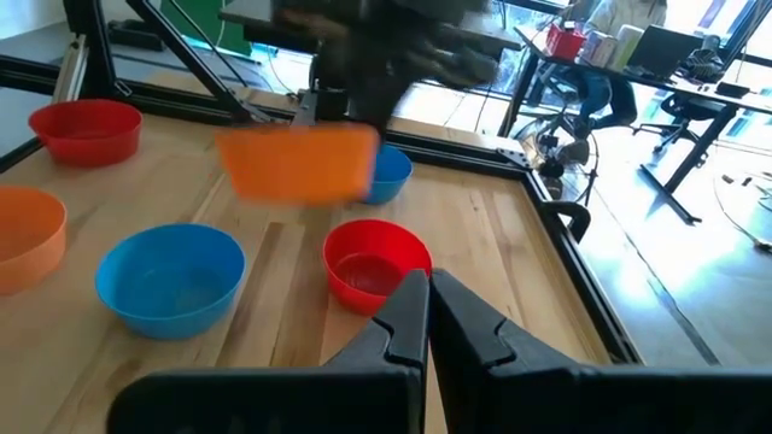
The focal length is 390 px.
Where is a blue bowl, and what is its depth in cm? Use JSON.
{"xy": [170, 273], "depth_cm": 39.9}
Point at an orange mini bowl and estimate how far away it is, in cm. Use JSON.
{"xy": [33, 212], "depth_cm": 38.7}
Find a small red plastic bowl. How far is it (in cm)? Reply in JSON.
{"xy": [374, 251], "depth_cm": 47.8}
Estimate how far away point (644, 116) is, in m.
3.826
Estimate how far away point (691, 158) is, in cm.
300.4
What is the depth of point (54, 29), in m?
2.799
